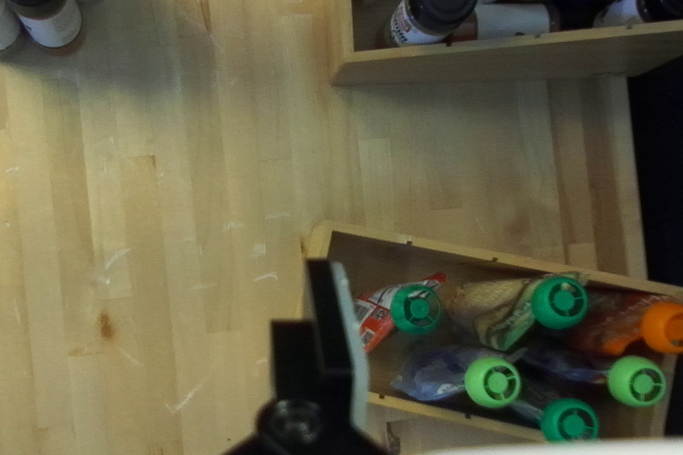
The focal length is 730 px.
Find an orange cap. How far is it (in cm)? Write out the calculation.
Pixel: (671, 328)
Edge pixels: (670, 302), (670, 354)
Span in pixels = 354 − 302 = 52 px
Actual span ≈ 3.2 cm
Depth = focal length × actual span / span in pixels = 730 × 3.2 / 52 = 44.9 cm
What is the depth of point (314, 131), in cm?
60.7
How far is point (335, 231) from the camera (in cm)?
56.6
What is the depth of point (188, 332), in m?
0.595
